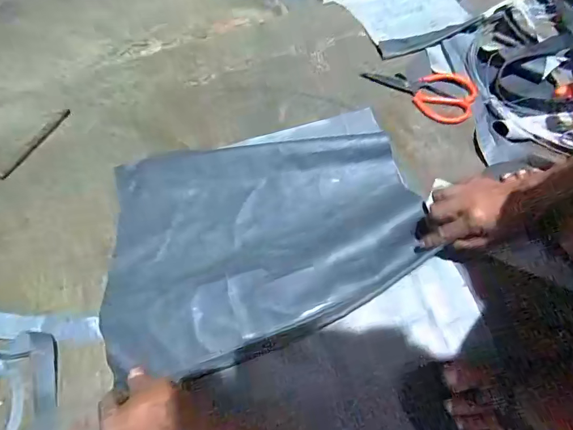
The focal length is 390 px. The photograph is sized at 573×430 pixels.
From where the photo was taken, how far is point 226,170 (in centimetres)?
61.3

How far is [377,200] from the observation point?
0.58 metres

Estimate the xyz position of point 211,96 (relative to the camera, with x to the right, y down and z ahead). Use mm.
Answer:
(-130, -209, 703)

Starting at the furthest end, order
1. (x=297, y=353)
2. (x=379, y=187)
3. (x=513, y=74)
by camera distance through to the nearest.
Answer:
(x=513, y=74), (x=379, y=187), (x=297, y=353)

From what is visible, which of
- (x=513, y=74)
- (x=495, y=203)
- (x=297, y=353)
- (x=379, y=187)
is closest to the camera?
(x=495, y=203)

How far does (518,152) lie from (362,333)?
14.75 inches

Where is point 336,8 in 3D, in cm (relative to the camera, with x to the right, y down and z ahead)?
(10.4, -42.1, 78.7)

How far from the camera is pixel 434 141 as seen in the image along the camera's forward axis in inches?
24.84

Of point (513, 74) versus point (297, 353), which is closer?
point (297, 353)

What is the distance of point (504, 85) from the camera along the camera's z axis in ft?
2.17

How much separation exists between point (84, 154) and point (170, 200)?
0.596 ft

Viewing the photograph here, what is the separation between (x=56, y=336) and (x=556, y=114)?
80.5 cm

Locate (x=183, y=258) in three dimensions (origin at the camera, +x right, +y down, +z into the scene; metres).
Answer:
(-0.145, 0.062, 0.574)

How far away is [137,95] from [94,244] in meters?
0.28

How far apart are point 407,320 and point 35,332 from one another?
0.53 metres

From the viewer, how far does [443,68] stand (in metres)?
0.68

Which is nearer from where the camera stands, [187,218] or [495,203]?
[495,203]

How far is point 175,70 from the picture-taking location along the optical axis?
2.372ft

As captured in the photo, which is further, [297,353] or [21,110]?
[21,110]

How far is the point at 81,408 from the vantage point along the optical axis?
0.49 metres

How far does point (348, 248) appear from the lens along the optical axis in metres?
0.54

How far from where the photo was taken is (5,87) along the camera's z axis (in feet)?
2.96

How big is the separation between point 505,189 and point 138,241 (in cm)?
51.2
